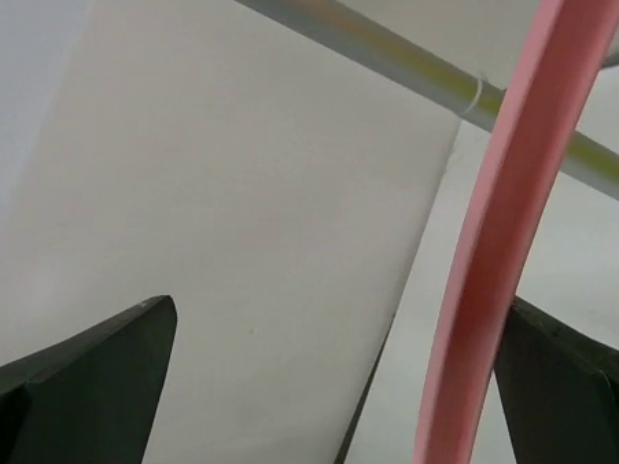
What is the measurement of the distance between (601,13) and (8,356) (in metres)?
0.863

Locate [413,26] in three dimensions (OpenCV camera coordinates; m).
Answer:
(0.142, -0.279, 0.728)

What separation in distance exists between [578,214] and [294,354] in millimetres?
498

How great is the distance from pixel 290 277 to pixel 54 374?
0.772 m

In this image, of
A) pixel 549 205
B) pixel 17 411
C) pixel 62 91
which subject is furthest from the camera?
pixel 62 91

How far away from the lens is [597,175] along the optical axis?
0.964 ft

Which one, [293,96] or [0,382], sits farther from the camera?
[293,96]

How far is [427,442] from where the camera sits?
0.122 meters

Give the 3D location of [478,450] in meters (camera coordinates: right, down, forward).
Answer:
(0.190, 0.247, 0.596)

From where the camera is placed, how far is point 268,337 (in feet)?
2.854

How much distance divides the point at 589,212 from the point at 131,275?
2.021 ft

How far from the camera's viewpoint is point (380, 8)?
2.334ft

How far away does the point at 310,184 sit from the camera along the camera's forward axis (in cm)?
84.8

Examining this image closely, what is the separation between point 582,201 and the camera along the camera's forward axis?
57.0 centimetres

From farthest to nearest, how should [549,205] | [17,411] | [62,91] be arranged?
1. [62,91]
2. [549,205]
3. [17,411]

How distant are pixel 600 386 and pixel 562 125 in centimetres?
4.9

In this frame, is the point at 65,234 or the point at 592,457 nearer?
the point at 592,457

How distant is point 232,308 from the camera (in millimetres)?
849

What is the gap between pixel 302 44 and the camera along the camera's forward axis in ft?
2.667

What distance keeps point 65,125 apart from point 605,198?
2.238 feet

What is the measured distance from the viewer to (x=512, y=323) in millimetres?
122

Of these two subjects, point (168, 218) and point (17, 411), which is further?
point (168, 218)

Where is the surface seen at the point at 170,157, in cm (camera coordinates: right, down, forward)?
(-19.8, -10.7, 79.5)
